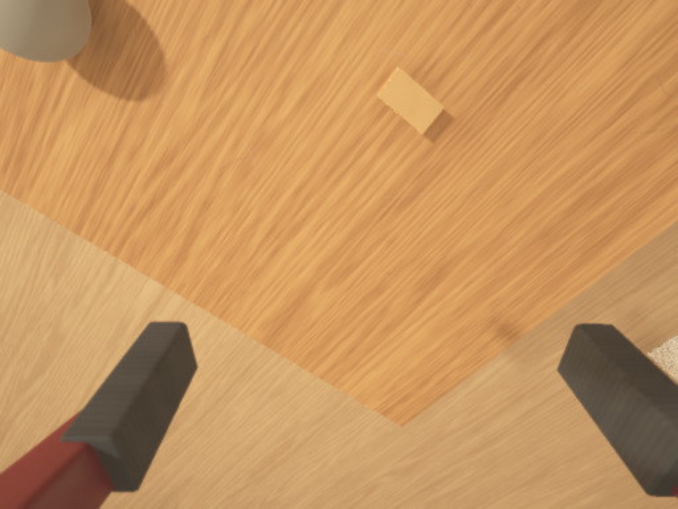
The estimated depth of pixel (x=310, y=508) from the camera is 1.79 meters.
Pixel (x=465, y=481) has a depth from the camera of 1.67 meters.
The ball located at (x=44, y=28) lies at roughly 0.21 meters from the camera.
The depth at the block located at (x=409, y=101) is 0.26 meters.
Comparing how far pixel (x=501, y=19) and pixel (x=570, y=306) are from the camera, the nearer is pixel (x=501, y=19).
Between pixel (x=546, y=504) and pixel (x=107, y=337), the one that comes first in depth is pixel (x=107, y=337).
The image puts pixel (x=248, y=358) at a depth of 1.34 meters.
